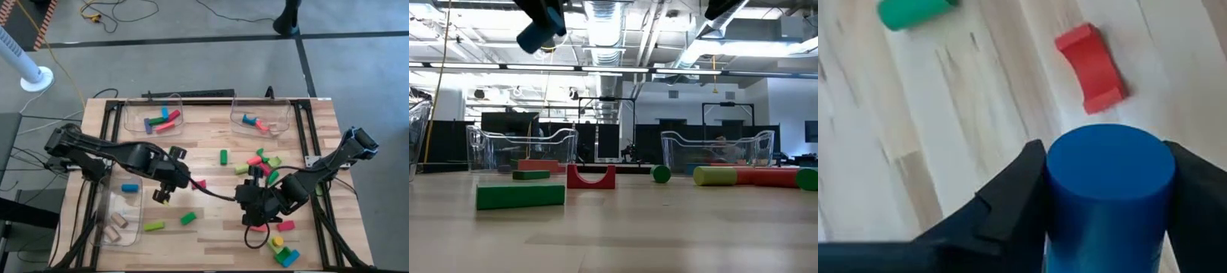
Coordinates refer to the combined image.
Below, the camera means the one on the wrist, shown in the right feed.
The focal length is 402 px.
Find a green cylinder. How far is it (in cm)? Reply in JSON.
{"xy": [917, 0], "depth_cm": 32.4}
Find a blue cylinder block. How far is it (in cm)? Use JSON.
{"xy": [1107, 177], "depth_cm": 8.8}
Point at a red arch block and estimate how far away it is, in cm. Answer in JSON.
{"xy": [1091, 66], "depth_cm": 30.2}
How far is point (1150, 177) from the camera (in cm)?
8.8
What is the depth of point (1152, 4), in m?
0.300
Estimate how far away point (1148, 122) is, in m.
0.301
